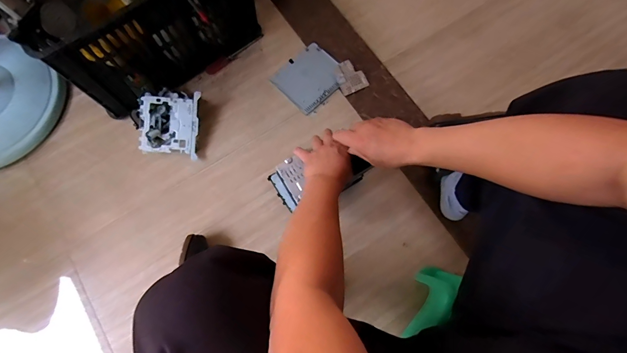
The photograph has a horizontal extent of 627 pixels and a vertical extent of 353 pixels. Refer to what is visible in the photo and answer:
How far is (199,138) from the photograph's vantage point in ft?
2.821

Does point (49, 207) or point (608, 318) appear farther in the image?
point (49, 207)

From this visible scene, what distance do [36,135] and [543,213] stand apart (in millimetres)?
1134

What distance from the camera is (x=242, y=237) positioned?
79.0 centimetres

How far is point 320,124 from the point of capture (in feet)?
2.869

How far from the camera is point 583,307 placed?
1.267 feet

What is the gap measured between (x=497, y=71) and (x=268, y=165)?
73.7cm

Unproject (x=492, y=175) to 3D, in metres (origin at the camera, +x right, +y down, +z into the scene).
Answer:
(0.219, -0.001, 0.406)

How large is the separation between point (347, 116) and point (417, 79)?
0.876 feet

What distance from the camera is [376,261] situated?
0.814m

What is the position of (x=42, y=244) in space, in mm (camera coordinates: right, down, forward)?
(-686, 171, 808)

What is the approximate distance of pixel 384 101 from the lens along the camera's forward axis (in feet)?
2.993

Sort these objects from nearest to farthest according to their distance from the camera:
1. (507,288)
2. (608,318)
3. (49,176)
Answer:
1. (608,318)
2. (507,288)
3. (49,176)

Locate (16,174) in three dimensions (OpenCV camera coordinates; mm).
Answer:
(-789, -6, 849)

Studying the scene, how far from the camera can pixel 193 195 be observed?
0.811 meters

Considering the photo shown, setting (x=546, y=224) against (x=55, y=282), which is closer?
(x=546, y=224)

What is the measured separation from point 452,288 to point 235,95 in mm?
699

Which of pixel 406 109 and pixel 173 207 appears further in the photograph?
pixel 406 109

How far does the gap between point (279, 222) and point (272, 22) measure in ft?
1.934

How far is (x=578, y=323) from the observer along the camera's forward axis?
15.22 inches

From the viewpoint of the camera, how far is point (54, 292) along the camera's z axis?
760 millimetres

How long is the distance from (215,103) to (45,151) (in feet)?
1.545

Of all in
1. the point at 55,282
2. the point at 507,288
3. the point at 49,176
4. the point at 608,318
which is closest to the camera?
the point at 608,318
